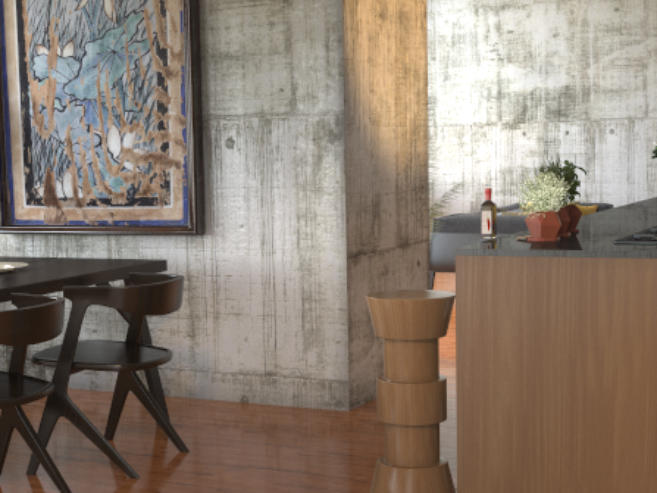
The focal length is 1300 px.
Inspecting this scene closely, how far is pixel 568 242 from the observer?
529 cm

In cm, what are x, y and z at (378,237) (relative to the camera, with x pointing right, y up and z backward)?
(32, 6, -863)

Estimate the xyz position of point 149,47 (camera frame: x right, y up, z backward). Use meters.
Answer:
(-1.18, 1.31, -8.53)

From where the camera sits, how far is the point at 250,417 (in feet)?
26.5

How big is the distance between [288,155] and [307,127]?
0.22 metres

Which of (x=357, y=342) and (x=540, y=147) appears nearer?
(x=357, y=342)

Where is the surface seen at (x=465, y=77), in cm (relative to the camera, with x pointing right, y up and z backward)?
(194, 244, -1936)

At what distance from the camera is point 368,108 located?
8.43 m

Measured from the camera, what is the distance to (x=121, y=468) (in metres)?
6.58

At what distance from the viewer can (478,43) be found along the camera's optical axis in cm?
1925

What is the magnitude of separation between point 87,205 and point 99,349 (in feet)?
6.69

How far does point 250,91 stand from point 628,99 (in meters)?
11.2

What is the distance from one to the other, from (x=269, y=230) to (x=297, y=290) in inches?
16.7

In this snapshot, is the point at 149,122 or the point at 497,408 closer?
the point at 497,408

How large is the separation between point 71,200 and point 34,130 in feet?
1.88

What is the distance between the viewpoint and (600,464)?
195 inches

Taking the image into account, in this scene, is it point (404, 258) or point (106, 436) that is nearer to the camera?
point (106, 436)

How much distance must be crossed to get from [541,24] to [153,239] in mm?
11380

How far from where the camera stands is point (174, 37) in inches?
332

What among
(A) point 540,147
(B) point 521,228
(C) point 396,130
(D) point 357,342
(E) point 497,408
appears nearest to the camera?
(E) point 497,408

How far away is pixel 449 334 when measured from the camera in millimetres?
11413

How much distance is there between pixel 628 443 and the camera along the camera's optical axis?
4901 mm

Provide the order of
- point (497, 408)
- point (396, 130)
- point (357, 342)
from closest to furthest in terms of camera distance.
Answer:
point (497, 408) → point (357, 342) → point (396, 130)
